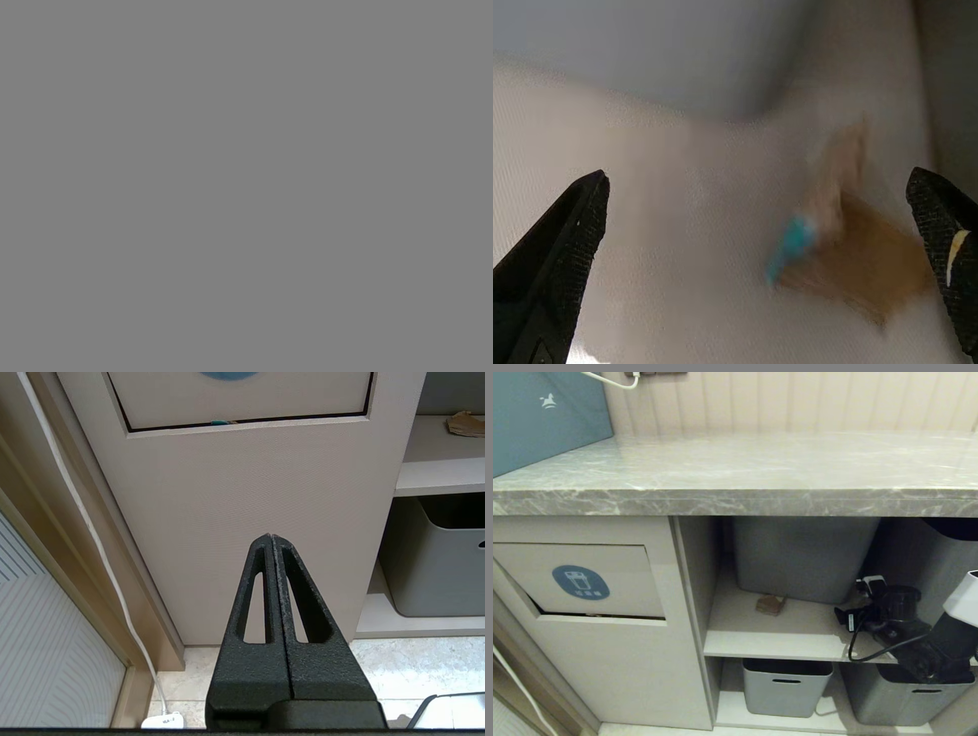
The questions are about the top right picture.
Taking depth into account, the teal-patched scrap seen at 854,260 and point 551,318 are twelve centimetres apart.
Taking depth into account, point 699,214 and point 962,36 are fourteen centimetres apart.
Taking depth into account, point 525,110 and point 878,120 are seventeen centimetres apart.
Taking depth into account, point 679,190 and point 525,71 are nine centimetres apart.
The teal-patched scrap seen at 854,260 has a depth from the camera of seventeen centimetres.
